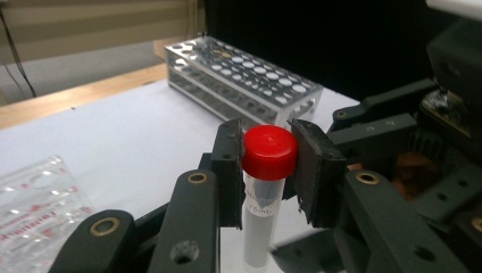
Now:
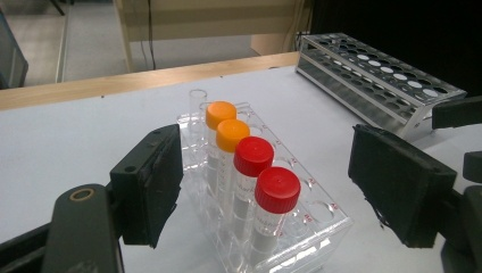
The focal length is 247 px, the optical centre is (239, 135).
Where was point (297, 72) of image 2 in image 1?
[170, 86]
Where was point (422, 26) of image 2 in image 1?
[301, 19]
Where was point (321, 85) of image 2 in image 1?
[194, 98]
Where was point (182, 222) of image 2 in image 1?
out of view
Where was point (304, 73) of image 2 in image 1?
[176, 86]
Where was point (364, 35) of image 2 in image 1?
[256, 31]
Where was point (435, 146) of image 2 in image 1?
hidden
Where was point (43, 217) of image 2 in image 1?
out of view
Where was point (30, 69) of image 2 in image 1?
out of view
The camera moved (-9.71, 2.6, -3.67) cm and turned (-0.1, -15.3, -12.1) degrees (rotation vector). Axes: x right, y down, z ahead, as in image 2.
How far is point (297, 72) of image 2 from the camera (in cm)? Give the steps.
In image 1: (170, 86)
Lens distortion: small
With the camera's turn undone = (170, 86) rotated by (0.1, 15.3, 12.1) degrees = (249, 81)
Disparity in x = 249 − 297 = -48 px
Pixels from centre = 249 − 239 = 10 px
Depth = (focal length × move right − pixels from centre × move ahead) / disparity = (247 × (-9.71) − 10 × (-3.67)) / (-48) = (-2398.37 − (-36.7)) / (-48) = -2361.67 / (-48) = 49.2 cm
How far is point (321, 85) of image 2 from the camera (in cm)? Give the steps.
In image 1: (194, 98)
Lens distortion: small
With the camera's turn undone = (194, 98) rotated by (0.1, 15.3, 12.1) degrees = (269, 96)
Disparity in x = 269 − 321 = -52 px
Pixels from centre = 269 − 239 = 30 px
Depth = (focal length × move right − pixels from centre × move ahead) / disparity = (247 × (-9.71) − 30 × (-3.67)) / (-52) = (-2398.37 − (-110.1)) / (-52) = -2288.27 / (-52) = 44.0 cm
